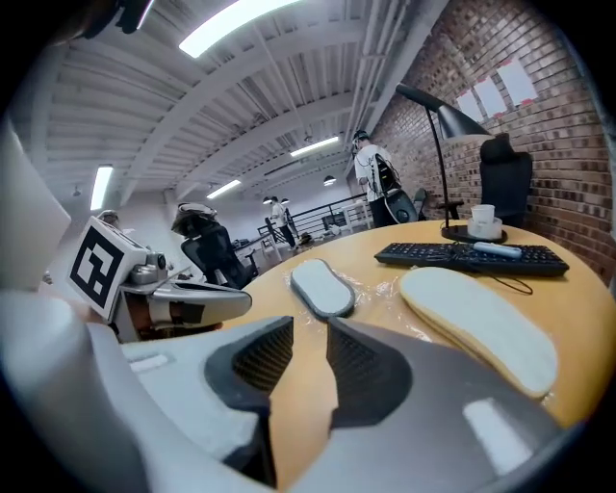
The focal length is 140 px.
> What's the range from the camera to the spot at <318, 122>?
Depth: 2875 mm.
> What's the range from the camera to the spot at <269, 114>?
Depth: 2166 mm.
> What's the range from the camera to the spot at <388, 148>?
Depth: 2512 mm.
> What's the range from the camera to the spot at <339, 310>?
Depth: 238 mm.
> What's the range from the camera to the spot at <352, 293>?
Depth: 264 mm.
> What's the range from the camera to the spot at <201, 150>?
Depth: 2376 mm.
